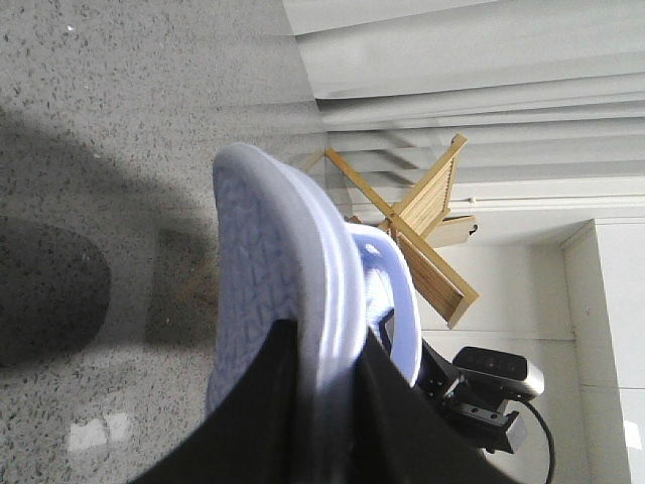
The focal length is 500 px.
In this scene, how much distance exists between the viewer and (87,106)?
0.252m

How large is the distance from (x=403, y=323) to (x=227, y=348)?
0.320ft

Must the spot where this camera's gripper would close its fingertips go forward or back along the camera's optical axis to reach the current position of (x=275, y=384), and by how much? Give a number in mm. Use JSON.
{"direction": "back", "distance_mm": 30}

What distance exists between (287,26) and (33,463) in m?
0.606

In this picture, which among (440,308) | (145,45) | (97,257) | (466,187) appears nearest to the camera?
(97,257)

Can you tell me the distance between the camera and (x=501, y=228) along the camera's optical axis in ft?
5.742

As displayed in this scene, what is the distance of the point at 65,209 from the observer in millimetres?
234

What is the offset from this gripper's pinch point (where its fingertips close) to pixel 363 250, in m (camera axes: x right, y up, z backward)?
(0.019, 0.020, -0.112)

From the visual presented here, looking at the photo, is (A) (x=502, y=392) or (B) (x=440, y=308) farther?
(B) (x=440, y=308)

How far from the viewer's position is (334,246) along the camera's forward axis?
0.352 ft

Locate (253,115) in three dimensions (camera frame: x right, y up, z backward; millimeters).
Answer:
(-74, 113, -527)

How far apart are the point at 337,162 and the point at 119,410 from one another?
79.0 centimetres

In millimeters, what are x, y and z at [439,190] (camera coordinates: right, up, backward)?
(273, 75, -1163)

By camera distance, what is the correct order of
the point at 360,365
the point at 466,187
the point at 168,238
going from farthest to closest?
the point at 466,187 > the point at 168,238 > the point at 360,365

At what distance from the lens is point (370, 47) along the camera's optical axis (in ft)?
2.547

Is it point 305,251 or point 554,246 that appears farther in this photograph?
point 554,246

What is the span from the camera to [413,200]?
96.3 cm

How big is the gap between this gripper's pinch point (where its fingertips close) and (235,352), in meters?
0.044

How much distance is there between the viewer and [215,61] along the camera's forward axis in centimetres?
42.3

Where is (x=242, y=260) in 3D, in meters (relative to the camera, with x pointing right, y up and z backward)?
(-0.024, -0.012, -0.148)

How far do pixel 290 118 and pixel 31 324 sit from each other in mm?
527

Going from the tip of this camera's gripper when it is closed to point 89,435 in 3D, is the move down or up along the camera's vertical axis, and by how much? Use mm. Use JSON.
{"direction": "down", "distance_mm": 73}

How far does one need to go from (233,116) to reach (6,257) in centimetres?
29.4

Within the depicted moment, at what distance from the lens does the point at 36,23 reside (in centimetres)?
21.9

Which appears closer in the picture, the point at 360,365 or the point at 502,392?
the point at 360,365

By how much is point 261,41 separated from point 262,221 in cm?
48.1

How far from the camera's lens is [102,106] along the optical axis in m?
0.264
